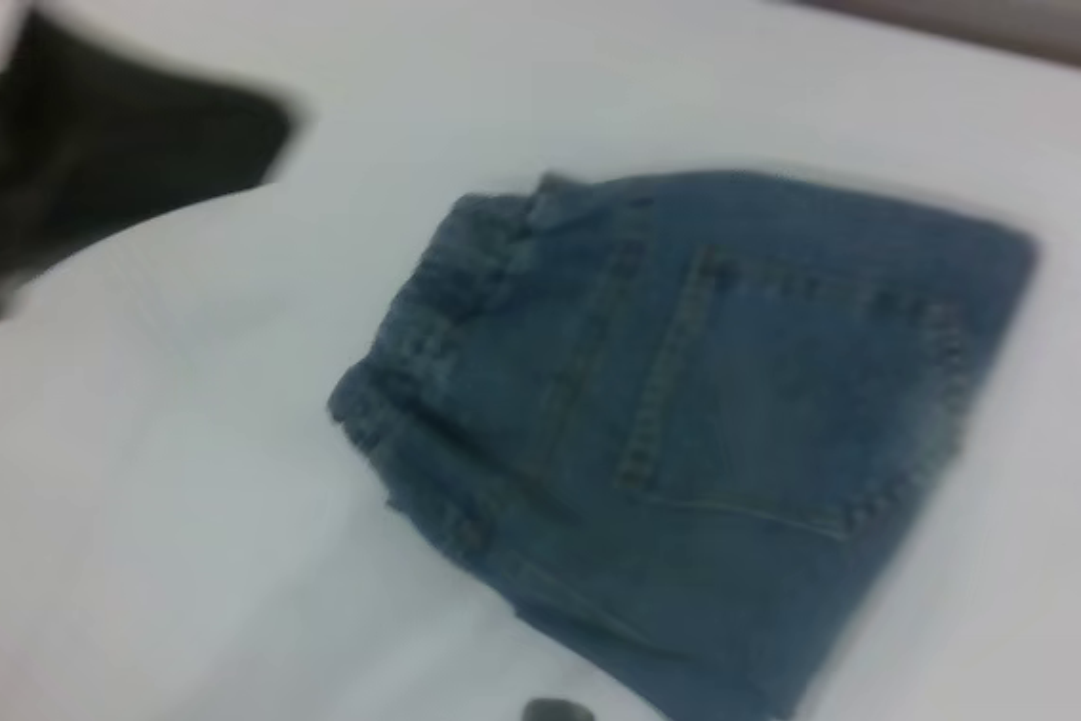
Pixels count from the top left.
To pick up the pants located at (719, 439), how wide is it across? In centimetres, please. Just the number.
29.2
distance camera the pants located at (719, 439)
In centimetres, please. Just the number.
53.4
